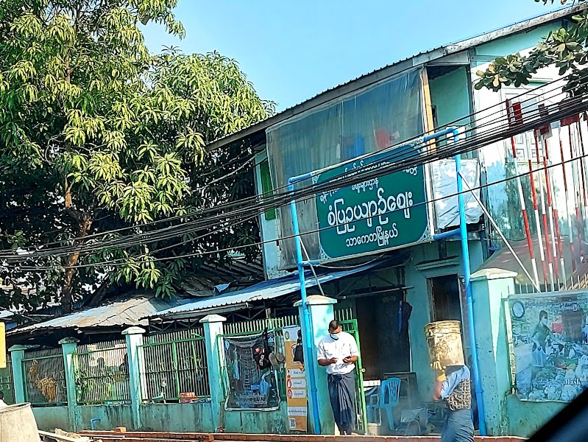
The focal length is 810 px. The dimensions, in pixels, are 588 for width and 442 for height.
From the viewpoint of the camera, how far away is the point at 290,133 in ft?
51.9

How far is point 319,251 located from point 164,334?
125 inches

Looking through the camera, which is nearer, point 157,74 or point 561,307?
point 561,307

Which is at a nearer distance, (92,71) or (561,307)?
(561,307)

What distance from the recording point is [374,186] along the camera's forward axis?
1283cm

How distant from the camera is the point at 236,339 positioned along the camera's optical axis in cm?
1312

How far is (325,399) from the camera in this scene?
38.2ft

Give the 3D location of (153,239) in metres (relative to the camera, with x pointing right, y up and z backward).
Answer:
(-2.60, -0.33, -14.98)

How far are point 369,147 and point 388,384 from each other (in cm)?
408

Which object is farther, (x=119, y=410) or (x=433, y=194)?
(x=119, y=410)

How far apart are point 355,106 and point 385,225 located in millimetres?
2544

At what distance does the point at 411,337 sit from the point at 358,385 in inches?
114

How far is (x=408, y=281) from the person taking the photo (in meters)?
14.1

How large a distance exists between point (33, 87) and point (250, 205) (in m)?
5.15

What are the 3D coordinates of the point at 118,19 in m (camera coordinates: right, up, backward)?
(-3.74, 4.30, -17.33)

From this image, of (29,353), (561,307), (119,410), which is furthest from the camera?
(29,353)

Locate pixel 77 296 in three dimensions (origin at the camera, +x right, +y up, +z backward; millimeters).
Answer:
(-5356, -1867, -20078)

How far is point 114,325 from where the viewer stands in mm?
16656

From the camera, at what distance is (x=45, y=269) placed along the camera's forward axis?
59.1 ft

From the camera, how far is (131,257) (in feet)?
57.0

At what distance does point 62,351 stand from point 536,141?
1081cm

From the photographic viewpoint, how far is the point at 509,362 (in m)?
9.68

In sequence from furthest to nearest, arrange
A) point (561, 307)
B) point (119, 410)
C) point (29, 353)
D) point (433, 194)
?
point (29, 353) > point (119, 410) > point (433, 194) > point (561, 307)
